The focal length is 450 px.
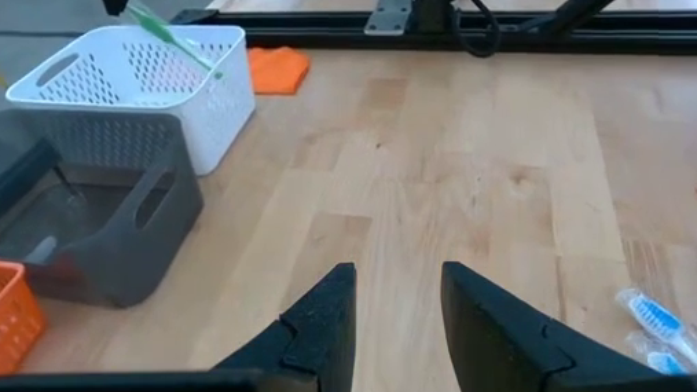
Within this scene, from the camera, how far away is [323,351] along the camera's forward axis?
6.5 cm

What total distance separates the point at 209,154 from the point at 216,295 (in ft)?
0.469

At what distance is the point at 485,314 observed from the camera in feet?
0.253

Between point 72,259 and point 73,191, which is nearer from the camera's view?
point 72,259

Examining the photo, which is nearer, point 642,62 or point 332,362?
point 332,362

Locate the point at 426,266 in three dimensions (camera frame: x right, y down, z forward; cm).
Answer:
(5.7, 5.1, 32.4)

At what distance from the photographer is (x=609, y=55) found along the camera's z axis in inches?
19.60

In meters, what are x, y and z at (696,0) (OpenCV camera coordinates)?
(0.436, -0.245, 0.548)

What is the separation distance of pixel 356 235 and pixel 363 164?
8.6 cm

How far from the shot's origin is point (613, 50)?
0.496 meters

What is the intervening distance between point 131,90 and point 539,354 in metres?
0.568

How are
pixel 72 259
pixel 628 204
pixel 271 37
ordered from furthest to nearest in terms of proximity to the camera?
1. pixel 271 37
2. pixel 628 204
3. pixel 72 259

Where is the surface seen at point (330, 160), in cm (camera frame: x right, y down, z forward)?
(-1.7, -3.4, 42.1)

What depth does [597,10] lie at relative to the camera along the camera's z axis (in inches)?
18.71

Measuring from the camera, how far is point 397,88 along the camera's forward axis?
498mm

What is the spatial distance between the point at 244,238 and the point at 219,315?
7.0 cm

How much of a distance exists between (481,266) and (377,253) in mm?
77

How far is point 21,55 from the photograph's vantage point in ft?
9.179

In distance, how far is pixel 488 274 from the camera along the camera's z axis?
12.31 inches

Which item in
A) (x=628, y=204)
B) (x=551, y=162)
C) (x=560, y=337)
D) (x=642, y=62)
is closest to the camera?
(x=560, y=337)

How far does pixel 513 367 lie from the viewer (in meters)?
0.067

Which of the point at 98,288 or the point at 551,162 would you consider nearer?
the point at 98,288
